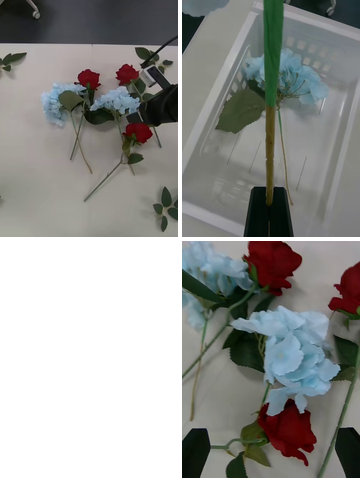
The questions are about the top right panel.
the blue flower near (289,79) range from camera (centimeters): 29.2
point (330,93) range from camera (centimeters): 35.6
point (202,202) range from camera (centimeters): 20.6
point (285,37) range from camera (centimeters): 30.0
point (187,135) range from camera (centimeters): 32.9
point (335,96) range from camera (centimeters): 35.5
